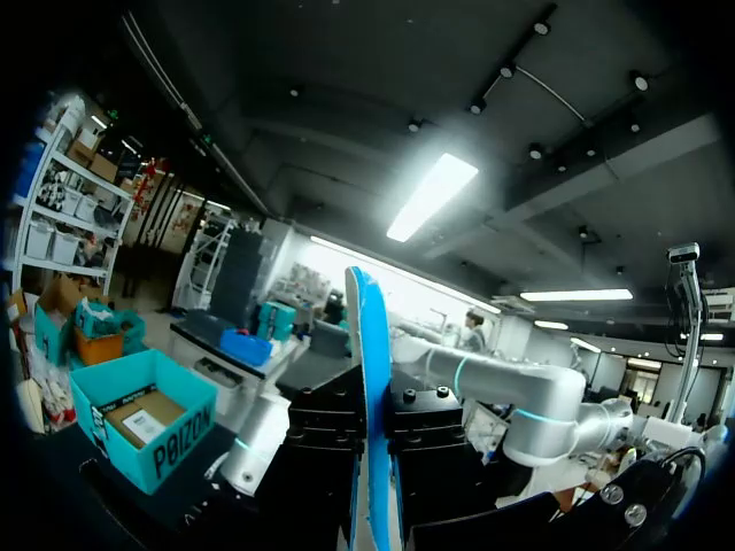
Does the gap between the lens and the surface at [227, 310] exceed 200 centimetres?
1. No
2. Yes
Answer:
1.
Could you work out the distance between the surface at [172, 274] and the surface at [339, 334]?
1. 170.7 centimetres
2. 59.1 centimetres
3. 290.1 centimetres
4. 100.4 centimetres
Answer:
3.
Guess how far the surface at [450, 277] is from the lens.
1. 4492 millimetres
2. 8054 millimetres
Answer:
1.
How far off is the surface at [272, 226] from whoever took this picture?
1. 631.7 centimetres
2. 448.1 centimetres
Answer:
2.
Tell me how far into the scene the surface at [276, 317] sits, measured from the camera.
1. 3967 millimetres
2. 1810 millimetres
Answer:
2.
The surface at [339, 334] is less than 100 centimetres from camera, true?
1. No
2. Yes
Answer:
1.
